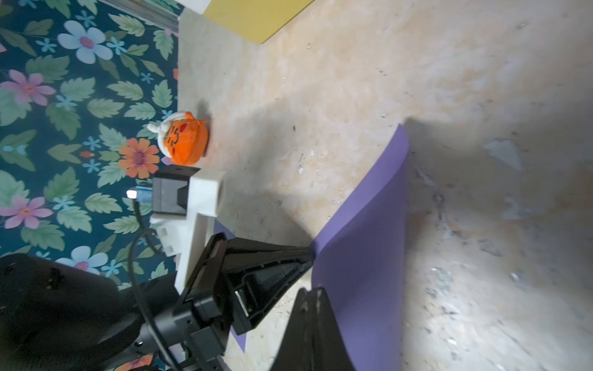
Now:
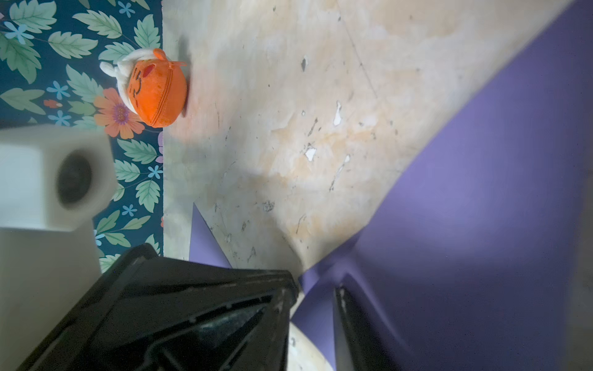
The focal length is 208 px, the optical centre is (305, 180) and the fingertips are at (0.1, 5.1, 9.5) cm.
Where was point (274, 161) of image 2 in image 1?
[281, 177]
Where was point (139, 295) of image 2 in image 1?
[235, 253]
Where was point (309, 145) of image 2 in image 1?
[299, 166]
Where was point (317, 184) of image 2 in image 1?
[305, 184]
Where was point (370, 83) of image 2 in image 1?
[323, 138]
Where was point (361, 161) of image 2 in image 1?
[323, 170]
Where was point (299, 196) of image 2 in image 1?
[296, 192]
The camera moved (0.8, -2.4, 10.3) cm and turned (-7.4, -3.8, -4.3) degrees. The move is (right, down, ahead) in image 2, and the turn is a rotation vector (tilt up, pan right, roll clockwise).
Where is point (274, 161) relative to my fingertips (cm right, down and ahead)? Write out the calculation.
Same point in image 1: (281, 177)
Lens distortion: small
With the camera's turn undone = (281, 177) rotated by (7.4, 3.8, 4.3) degrees = (296, 149)
Parallax in x = 296 − 274 = 22 px
Pixels from centre = 296 − 305 = -9 px
Depth = (focal length × move right − pixels from centre × move ahead) ÷ parallax = (208 × 0.8 − (-9) × 10.3) ÷ 22 = (166.4 − (-92.7)) ÷ 22 = 259.1 ÷ 22 = 11.8 cm
Right of the camera = (x − centre x) × depth ÷ focal length = (274 − 305) × 11.8 ÷ 208 = -1.8 cm
Down from the camera = (y − centre y) × depth ÷ focal length = (161 − 180) × 11.8 ÷ 208 = -1.1 cm
Offset = (right, down, depth) − fingertips = (-1.8, -1.1, 11.8) − (0.1, 5.1, 9.5) = (-1.9, -6.2, 2.3) cm
Between the fingers? no
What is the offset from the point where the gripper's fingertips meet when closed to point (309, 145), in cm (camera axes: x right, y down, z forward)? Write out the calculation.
Same point in image 1: (299, 166)
Lens distortion: small
With the camera's turn undone = (299, 166) rotated by (7.4, 3.8, 4.3) degrees = (315, 139)
Parallax in x = 315 − 309 = 6 px, too small to triangulate
Estimated depth ≈ 10.4 cm
Right of the camera = (x − centre x) × depth ÷ focal length = (309 − 305) × 10.4 ÷ 208 = 0.2 cm
Down from the camera = (y − centre y) × depth ÷ focal length = (145 − 180) × 10.4 ÷ 208 = -1.8 cm
Offset = (right, down, depth) − fingertips = (0.2, -1.8, 10.4) − (0.1, 5.1, 9.5) = (0.1, -6.9, 0.9) cm
Between the fingers? no
